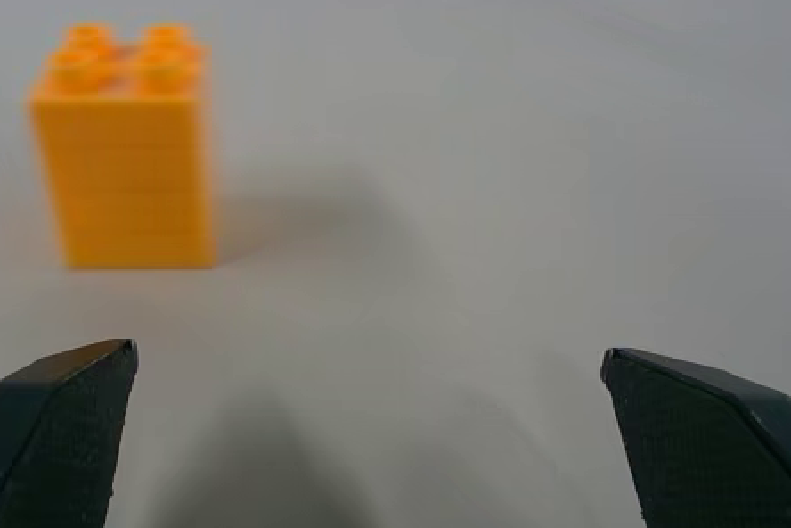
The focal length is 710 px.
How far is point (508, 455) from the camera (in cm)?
11.5
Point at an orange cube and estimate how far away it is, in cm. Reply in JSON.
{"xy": [125, 145], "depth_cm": 13.5}
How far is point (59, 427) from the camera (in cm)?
7.2
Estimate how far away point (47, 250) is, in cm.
15.2
